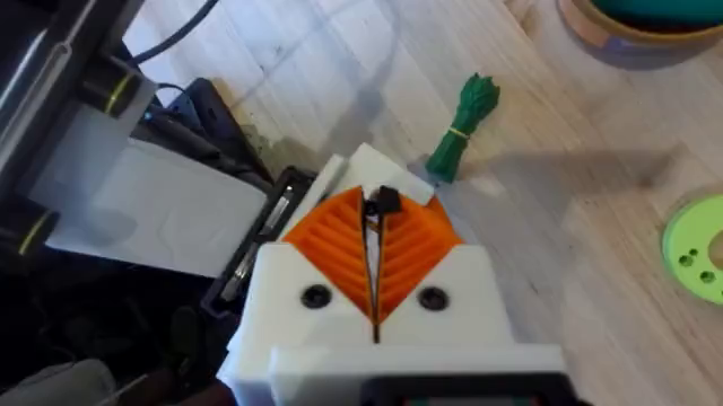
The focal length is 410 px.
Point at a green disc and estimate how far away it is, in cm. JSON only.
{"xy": [694, 227], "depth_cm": 33.6}
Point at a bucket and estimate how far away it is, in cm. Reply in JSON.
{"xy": [628, 46], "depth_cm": 31.4}
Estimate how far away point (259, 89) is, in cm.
47.4
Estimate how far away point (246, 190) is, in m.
0.235
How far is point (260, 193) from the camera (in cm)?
24.3
